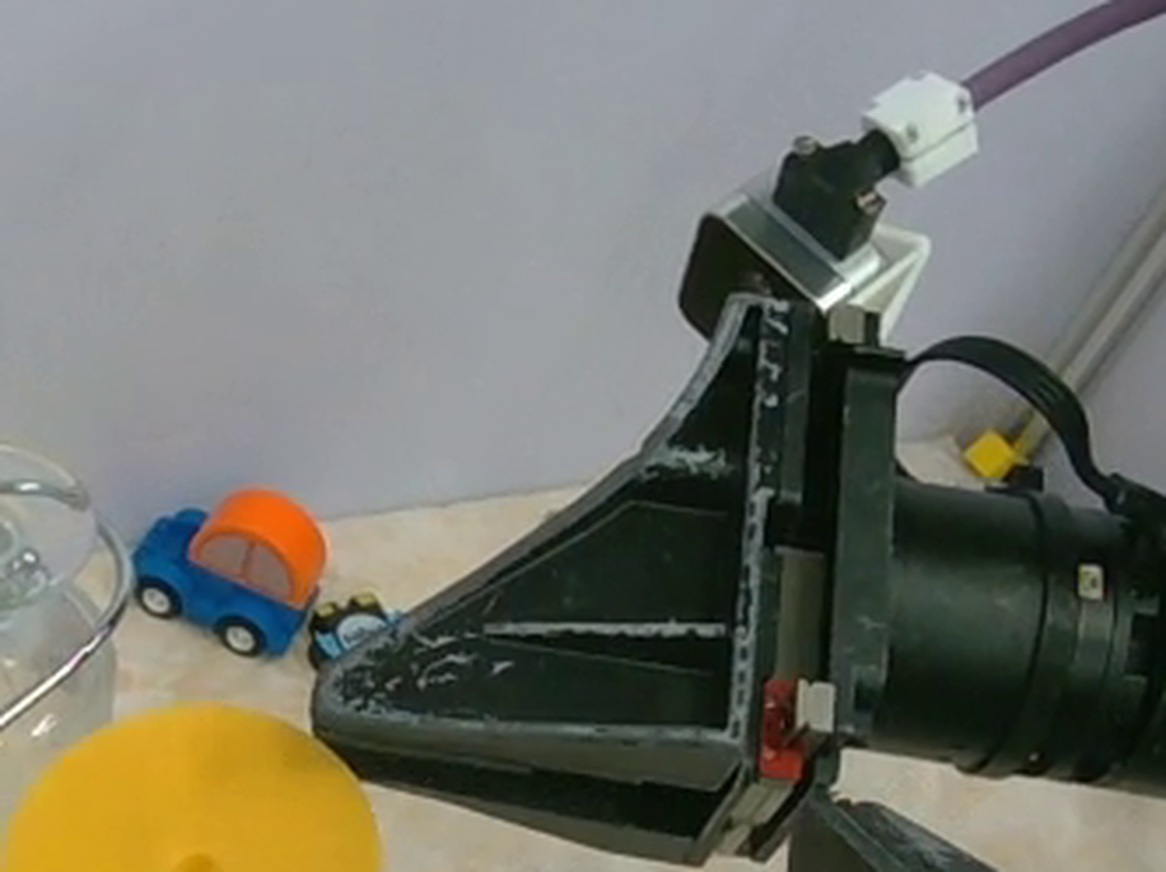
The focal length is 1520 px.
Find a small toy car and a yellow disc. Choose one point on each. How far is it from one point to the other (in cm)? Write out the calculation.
Small toy car: at (225, 558), depth ≈ 76.0 cm
Yellow disc: at (194, 852), depth ≈ 29.7 cm
Difference across the image ≈ 9.2 cm
Depth difference = 76.0 − 29.7 = 46.3 cm
Distance = √(difference across the image² + depth difference²) = √(9.2² + 46.3²) = 47.2 cm
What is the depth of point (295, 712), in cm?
76.7
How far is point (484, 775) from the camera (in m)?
0.307
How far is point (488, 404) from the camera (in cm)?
85.3
